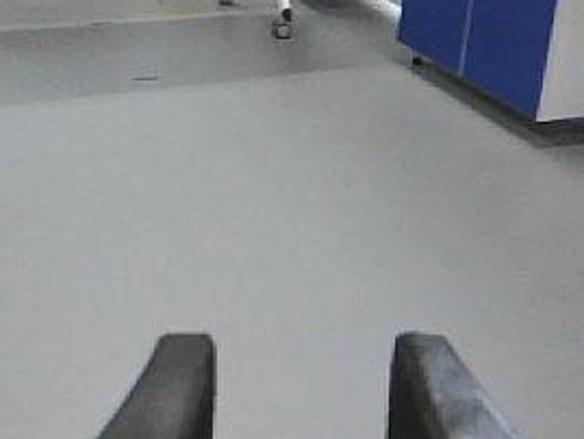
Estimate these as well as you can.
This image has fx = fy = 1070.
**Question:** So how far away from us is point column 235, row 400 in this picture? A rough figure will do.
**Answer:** Its depth is about 6 feet.

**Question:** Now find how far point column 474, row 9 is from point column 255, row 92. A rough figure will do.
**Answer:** About 2 feet, straight-line.

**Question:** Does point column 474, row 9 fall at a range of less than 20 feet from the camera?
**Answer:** Yes

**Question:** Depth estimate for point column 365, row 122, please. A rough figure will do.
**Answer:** Roughly 10 feet.

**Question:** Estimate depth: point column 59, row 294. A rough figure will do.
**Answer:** That's 7 feet.

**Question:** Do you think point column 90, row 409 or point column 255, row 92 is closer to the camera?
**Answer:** Looks like point column 90, row 409.

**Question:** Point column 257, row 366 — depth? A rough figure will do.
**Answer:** About 6 feet from the camera.

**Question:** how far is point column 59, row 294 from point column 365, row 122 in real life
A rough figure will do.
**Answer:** Approximately 4 feet.

